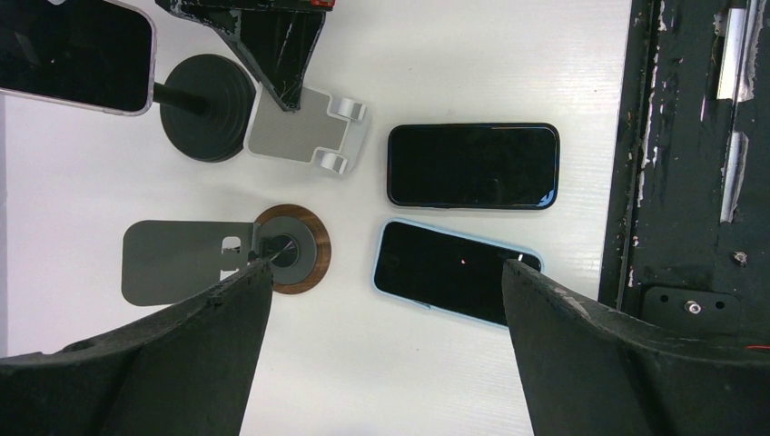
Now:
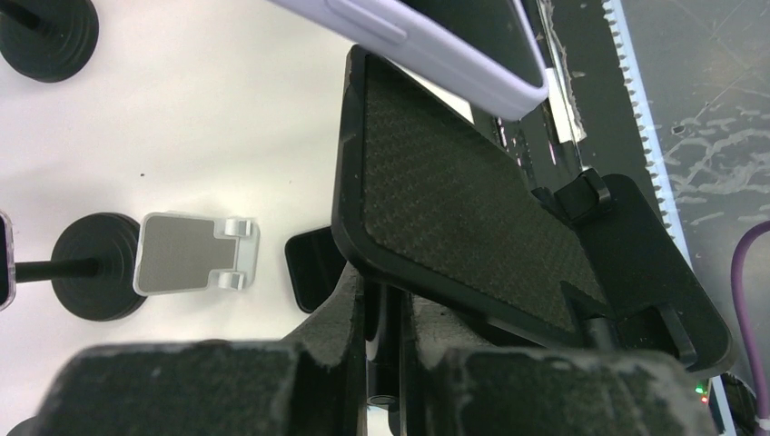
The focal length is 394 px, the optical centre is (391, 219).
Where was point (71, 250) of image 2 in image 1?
[185, 82]
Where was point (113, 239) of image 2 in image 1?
[225, 84]
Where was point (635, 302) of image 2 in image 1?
moved
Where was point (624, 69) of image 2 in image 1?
out of view
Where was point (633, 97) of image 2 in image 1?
out of view
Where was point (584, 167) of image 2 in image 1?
[734, 132]
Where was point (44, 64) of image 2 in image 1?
out of view
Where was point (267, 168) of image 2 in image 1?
[389, 49]
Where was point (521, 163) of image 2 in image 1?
[663, 111]
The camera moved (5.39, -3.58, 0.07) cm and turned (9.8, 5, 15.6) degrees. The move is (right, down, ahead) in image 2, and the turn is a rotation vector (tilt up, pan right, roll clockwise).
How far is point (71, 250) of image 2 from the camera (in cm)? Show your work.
In image 1: (185, 82)
Lens distortion: small
Corrected for the turn = (185, 82) rotated by (-9.8, -5, -15.6) degrees = (126, 213)
Disparity in x = 126 − 71 = 55 px
Pixels from centre = 126 − 391 = -265 px
Depth = (focal length × move right − pixels from centre × move ahead) / disparity = (394 × 5.39 − (-265) × 0.07) / 55 = (2123.66 − (-18.55)) / 55 = 2142.21 / 55 = 38.9 cm
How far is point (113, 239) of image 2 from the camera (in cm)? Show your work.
In image 1: (225, 84)
Lens distortion: small
Corrected for the turn = (225, 84) rotated by (-9.8, -5, -15.6) degrees = (168, 205)
Disparity in x = 168 − 113 = 55 px
Pixels from centre = 168 − 391 = -223 px
Depth = (focal length × move right − pixels from centre × move ahead) / disparity = (394 × 5.39 − (-223) × 0.07) / 55 = (2123.66 − (-15.61)) / 55 = 2139.27 / 55 = 38.9 cm
